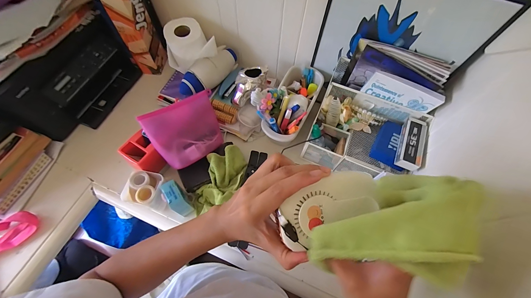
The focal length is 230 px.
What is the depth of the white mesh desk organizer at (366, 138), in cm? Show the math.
Endpoints: (326, 88), (429, 125)
True size ≈ 28.5 cm
Size in pixels = √((429 − 326)² + (125 − 88)²) = 109 px
Depth = focal length × true size / size in pixels = 230 × 28.5 / 109 = 60.1 cm
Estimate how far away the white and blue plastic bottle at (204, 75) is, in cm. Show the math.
Endpoints: (179, 85), (236, 60)
True size ≈ 18.2 cm
Size in pixels = √((236 − 179)² + (85 − 60)²) = 62 px
Depth = focal length × true size / size in pixels = 230 × 18.2 / 62 = 67.5 cm
